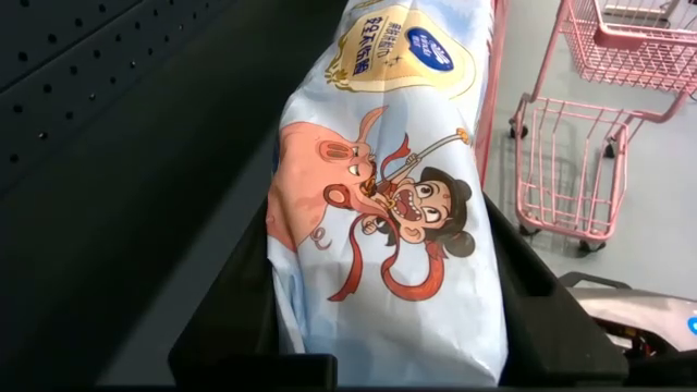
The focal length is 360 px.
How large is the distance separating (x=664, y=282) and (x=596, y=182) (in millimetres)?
425

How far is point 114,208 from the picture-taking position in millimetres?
245

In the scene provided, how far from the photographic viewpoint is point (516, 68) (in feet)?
6.504

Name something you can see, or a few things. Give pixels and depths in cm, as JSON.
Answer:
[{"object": "pink cart", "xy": [589, 142], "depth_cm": 158.5}]

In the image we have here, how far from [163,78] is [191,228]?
0.181 metres

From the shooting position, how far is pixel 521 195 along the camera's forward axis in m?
1.377

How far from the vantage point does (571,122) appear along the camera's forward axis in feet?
5.469

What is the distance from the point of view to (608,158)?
1515 millimetres

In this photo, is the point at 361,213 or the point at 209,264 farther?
the point at 209,264

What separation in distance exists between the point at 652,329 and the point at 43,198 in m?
1.204

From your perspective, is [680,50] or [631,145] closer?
[680,50]

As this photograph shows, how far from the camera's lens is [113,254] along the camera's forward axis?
0.222m

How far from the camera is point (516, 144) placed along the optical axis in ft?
5.082

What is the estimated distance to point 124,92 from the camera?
32.0 centimetres

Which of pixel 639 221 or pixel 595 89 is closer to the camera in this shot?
pixel 639 221

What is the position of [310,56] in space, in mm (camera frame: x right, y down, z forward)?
(-36, -142, 345)

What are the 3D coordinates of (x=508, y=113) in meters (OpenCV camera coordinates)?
(0.770, -0.432, 1.727)

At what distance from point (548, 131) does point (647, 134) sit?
446 millimetres
